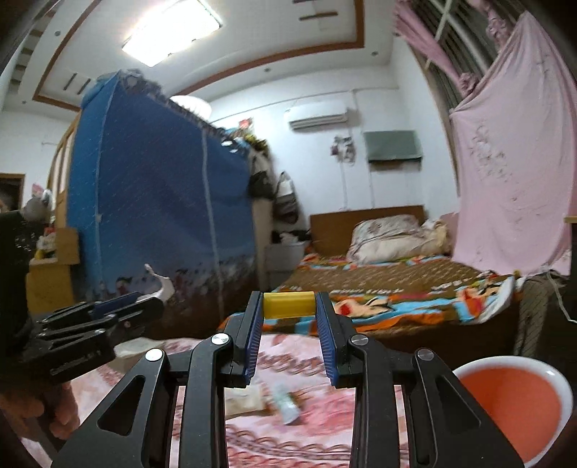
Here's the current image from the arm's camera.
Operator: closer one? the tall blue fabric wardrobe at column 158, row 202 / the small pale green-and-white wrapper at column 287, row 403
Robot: The small pale green-and-white wrapper.
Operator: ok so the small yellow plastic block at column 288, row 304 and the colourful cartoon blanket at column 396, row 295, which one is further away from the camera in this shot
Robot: The colourful cartoon blanket.
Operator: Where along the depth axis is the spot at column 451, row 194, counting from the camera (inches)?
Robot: 63.2 in.
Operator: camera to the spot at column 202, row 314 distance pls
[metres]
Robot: 1.182 m.
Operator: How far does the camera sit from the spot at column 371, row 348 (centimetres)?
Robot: 6.9 cm.
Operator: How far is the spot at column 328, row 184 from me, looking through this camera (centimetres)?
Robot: 264.5 cm.
